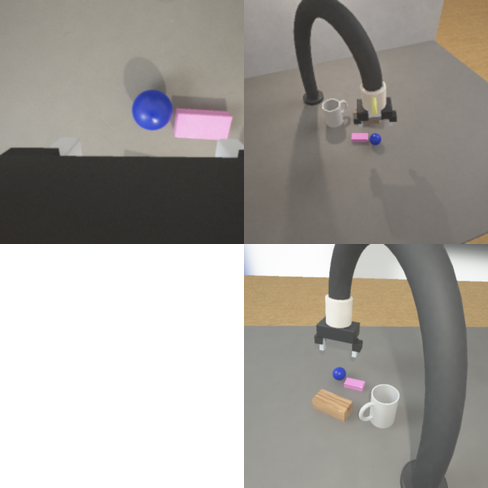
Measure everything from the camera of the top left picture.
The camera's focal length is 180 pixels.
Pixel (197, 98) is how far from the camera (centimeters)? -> Approx. 19 cm
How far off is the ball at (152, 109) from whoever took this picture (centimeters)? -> Approx. 16 cm
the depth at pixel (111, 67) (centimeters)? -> Approx. 20 cm
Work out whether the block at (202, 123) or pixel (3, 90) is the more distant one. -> Pixel (3, 90)
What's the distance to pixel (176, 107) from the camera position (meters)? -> Approx. 0.20 m
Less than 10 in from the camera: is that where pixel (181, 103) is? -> Yes
